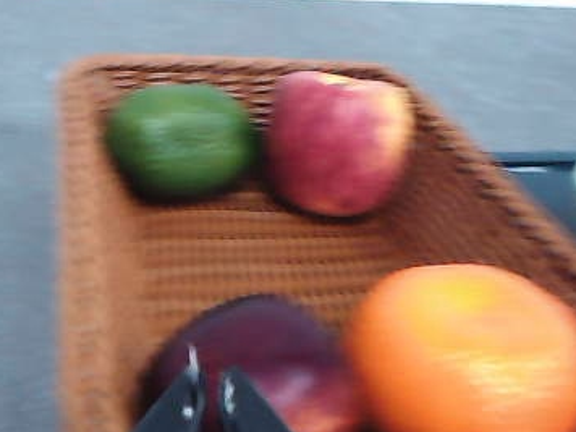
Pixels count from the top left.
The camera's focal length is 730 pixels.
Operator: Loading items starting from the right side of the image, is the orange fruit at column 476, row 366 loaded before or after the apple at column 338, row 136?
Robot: before
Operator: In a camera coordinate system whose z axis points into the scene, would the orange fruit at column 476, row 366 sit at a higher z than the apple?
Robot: no
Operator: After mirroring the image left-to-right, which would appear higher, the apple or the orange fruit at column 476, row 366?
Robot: the apple
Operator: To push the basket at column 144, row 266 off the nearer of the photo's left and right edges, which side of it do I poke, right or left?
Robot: right
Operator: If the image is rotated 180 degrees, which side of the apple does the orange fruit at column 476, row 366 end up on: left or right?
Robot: left
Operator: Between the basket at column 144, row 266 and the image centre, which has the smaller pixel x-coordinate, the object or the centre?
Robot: the object
